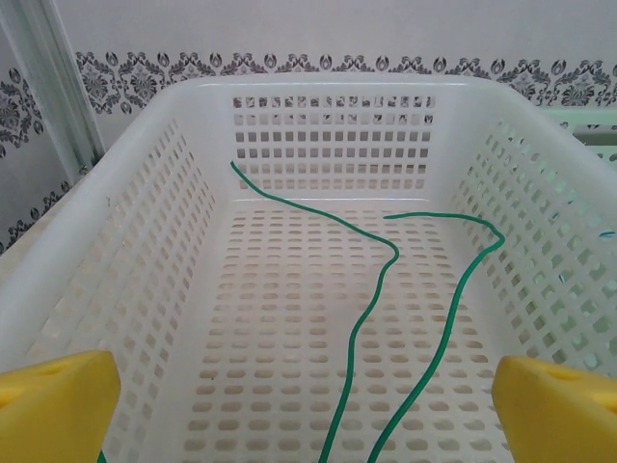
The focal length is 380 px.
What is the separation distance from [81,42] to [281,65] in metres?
0.224

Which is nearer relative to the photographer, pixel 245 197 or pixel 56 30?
pixel 245 197

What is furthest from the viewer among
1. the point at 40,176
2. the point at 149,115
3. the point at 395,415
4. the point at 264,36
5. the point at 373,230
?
the point at 40,176

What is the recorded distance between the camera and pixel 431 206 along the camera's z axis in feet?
1.102

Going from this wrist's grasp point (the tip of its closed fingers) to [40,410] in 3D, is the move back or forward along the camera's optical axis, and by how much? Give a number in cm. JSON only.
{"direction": "back", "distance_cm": 2.5}

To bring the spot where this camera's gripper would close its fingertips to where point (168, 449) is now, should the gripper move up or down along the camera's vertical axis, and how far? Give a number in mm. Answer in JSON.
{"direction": "down", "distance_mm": 72}

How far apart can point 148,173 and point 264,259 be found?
0.108 metres

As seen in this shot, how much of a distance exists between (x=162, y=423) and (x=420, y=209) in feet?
0.848

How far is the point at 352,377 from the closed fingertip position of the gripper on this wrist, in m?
0.135

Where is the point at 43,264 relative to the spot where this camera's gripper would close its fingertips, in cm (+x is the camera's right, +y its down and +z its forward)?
(-10.4, -2.2, 5.6)

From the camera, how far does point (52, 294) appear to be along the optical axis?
0.151 m

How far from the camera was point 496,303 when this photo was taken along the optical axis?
0.798ft

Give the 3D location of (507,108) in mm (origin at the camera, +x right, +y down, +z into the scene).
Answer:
(149, -91, 272)

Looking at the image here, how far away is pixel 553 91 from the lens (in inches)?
15.67

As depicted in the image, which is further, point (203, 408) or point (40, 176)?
point (40, 176)

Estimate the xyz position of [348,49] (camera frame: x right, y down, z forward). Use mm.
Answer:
(48, -193, 394)

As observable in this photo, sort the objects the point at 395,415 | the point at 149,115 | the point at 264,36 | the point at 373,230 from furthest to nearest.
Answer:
the point at 264,36, the point at 373,230, the point at 149,115, the point at 395,415

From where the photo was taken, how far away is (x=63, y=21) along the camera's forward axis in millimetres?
402

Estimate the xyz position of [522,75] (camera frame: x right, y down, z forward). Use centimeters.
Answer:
(23.0, -16.6, 39.2)

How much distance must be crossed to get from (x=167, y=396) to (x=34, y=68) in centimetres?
39.5

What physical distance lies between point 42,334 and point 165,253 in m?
0.098

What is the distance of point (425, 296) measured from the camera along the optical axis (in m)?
0.265

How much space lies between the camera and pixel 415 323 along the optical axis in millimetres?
247

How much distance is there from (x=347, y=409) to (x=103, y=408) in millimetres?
144

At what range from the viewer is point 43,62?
405mm

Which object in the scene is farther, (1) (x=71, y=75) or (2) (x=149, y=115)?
(1) (x=71, y=75)

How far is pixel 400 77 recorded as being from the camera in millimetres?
303
